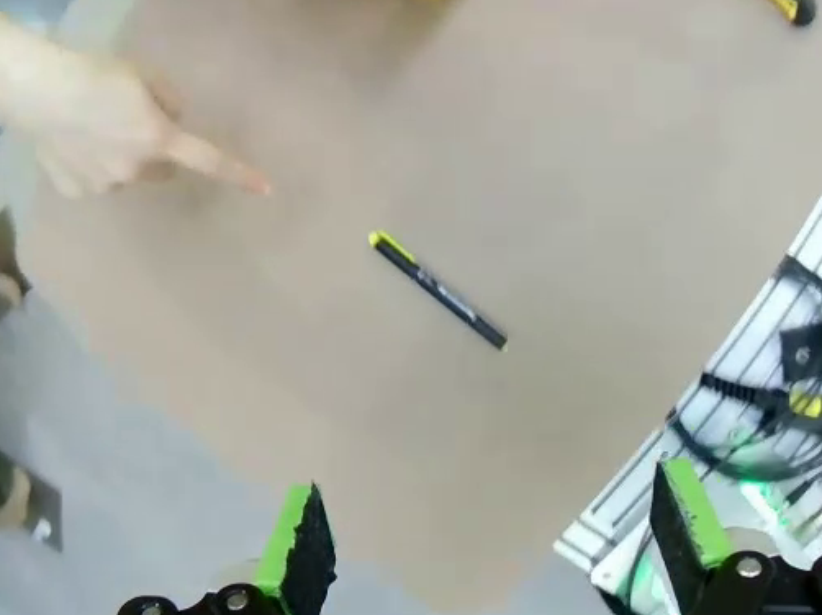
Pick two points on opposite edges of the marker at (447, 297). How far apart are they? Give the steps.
True span ≈ 13.2 cm
Opposite edges: (371, 233), (505, 346)
Span in pixels = √((505 − 371)² + (346 − 233)²) = 175 px
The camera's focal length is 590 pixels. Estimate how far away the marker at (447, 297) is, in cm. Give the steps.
Depth = focal length × true span ÷ span in pixels = 590 × 13.2 ÷ 175 = 44.5 cm
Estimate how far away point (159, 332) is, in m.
0.480
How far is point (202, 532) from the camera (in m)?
1.523
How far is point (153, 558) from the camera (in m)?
1.556
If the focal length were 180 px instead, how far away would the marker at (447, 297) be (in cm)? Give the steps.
Depth = focal length × true span ÷ span in pixels = 180 × 13.2 ÷ 175 = 13.6 cm
